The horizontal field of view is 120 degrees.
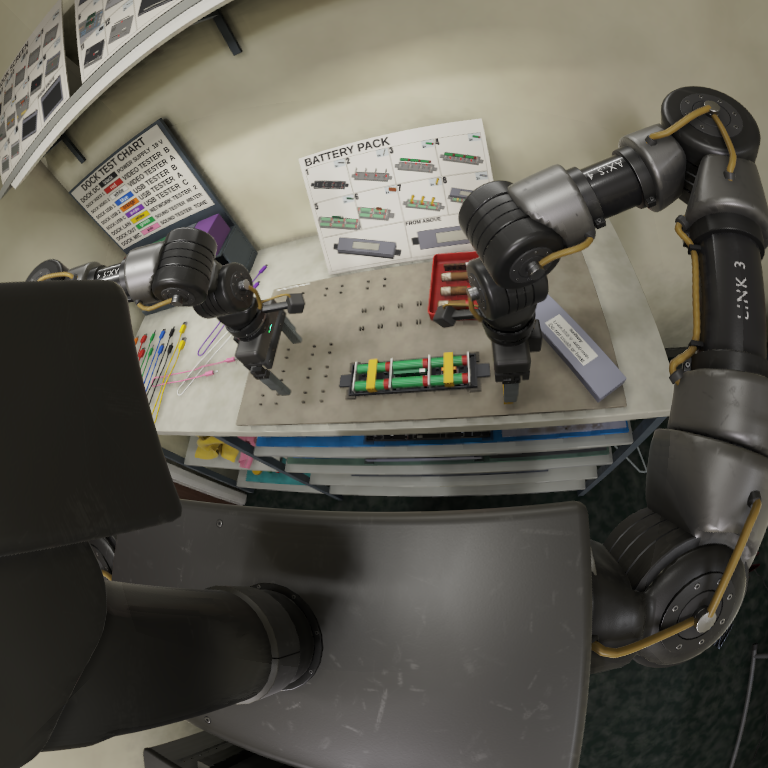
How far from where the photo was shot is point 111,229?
894mm

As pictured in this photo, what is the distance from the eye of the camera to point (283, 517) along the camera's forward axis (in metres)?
0.208

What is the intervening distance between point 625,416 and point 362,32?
2.855ft

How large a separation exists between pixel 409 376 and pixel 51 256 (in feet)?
3.708

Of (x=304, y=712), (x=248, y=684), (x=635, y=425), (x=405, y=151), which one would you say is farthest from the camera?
(x=635, y=425)

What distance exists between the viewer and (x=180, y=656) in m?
0.093

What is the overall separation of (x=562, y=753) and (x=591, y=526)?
1.307m

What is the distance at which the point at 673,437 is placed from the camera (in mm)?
183

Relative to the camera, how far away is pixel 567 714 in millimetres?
112

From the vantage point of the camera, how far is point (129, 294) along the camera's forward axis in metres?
0.376

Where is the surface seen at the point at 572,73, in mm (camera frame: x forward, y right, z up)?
(494, 391, 644)

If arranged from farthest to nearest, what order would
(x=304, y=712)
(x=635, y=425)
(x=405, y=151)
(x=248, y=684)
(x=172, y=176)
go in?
1. (x=635, y=425)
2. (x=172, y=176)
3. (x=405, y=151)
4. (x=304, y=712)
5. (x=248, y=684)

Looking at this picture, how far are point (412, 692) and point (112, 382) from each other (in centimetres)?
19.0

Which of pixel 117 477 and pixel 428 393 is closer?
pixel 117 477

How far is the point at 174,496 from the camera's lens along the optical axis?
90 mm

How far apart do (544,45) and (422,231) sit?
51.2 cm

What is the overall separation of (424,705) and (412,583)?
70mm

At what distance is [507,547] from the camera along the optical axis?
165mm

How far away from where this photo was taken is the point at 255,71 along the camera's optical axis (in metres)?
0.550

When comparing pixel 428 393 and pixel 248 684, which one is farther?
pixel 428 393

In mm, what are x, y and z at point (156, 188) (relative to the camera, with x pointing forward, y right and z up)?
(781, -632, 543)

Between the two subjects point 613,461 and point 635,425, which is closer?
point 613,461

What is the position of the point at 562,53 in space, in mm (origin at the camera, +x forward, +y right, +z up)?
(459, 359, 664)
